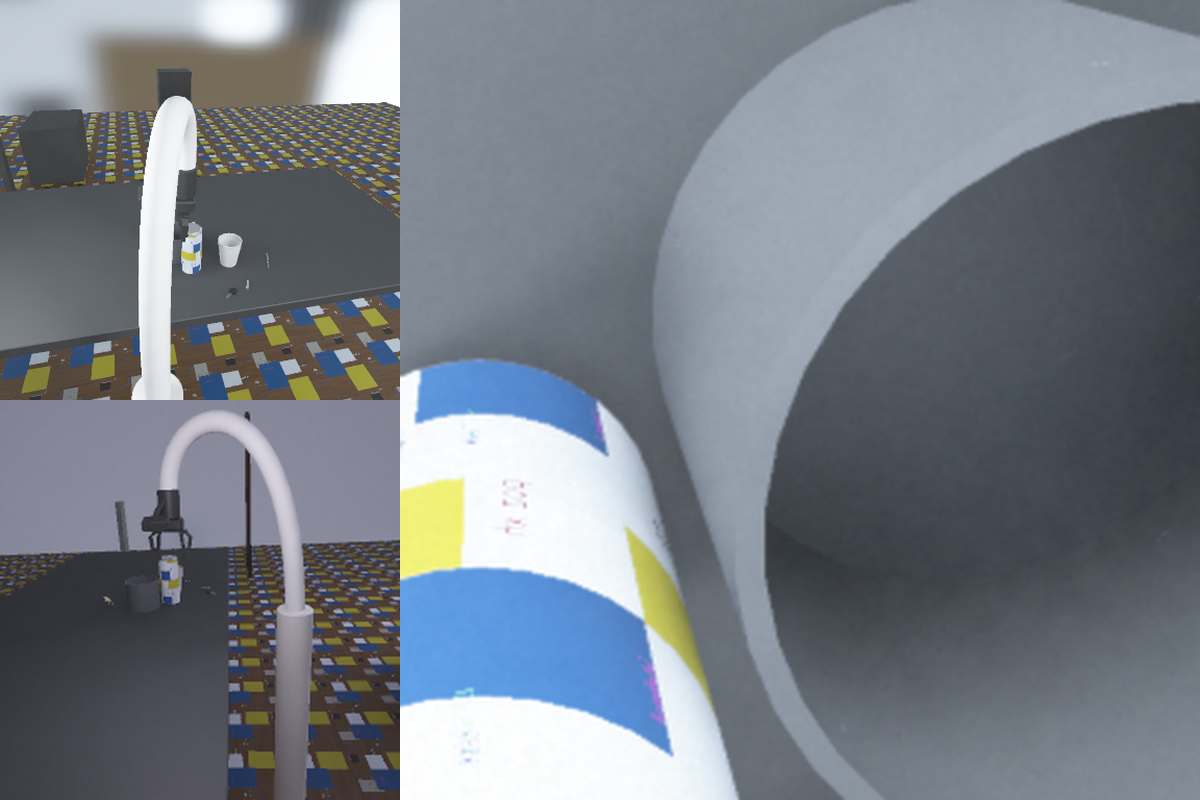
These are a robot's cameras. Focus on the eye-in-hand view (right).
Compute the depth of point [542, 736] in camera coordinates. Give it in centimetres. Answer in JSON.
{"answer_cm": 13.5}
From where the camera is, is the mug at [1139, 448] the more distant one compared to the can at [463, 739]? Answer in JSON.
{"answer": true}
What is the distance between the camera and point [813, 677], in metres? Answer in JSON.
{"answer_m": 0.190}
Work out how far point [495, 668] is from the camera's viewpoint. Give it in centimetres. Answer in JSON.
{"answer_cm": 14.4}
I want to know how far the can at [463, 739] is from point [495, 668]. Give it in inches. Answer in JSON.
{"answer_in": 0.5}
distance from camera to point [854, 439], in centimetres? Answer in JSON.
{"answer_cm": 24.4}
